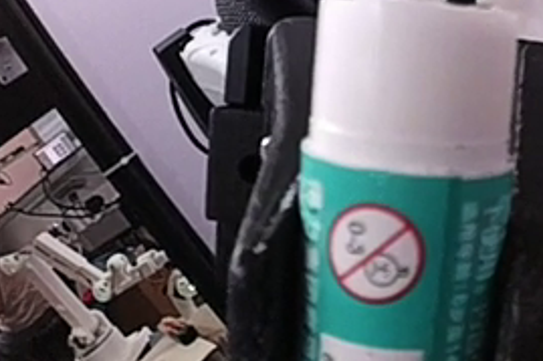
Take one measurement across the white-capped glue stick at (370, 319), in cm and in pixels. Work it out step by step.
Actual span ≈ 1.9 cm
Opposite edges: (308, 317), (486, 323)
Span in pixels = √((486 - 308)² + (323 - 317)²) = 178 px
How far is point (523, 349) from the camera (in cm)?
7.0
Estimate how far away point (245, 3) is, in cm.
22.5
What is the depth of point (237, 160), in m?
0.150
